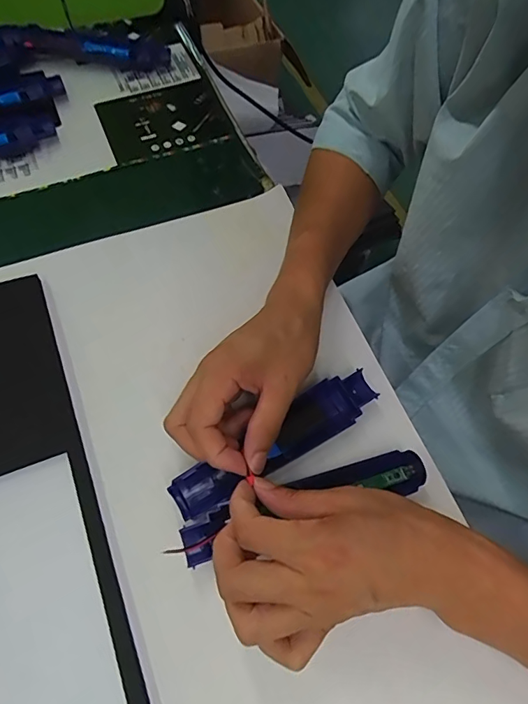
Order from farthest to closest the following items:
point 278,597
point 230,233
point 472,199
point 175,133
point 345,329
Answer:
point 175,133
point 230,233
point 345,329
point 472,199
point 278,597

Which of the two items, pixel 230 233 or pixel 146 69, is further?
pixel 146 69

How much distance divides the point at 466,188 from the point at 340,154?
0.145 meters

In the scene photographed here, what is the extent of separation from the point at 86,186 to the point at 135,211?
2.67 inches

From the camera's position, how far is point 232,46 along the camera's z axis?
128.0 centimetres

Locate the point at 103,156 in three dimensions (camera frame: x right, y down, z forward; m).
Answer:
(-0.171, -0.208, 0.484)

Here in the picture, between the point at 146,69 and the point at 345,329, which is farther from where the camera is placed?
the point at 146,69

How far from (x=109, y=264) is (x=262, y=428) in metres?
0.239

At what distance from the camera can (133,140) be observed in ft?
1.619

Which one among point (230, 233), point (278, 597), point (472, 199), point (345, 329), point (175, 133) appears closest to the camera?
point (278, 597)

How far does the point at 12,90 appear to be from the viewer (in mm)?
500

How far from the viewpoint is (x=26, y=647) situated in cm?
29.7

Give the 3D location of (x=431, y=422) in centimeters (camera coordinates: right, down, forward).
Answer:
(16.0, 6.8, 43.6)

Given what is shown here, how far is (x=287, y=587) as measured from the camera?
23.9 centimetres

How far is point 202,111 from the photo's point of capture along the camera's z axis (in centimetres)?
52.3

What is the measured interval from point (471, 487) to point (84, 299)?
0.407 m

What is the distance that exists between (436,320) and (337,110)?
21.4 cm

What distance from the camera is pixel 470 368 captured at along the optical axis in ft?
1.252

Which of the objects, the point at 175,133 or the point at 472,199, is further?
the point at 175,133

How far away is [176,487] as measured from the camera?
320 millimetres

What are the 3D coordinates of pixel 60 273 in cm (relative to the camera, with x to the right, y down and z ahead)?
(-18.7, -7.2, 41.8)

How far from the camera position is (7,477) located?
0.331m

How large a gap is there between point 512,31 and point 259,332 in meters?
0.211
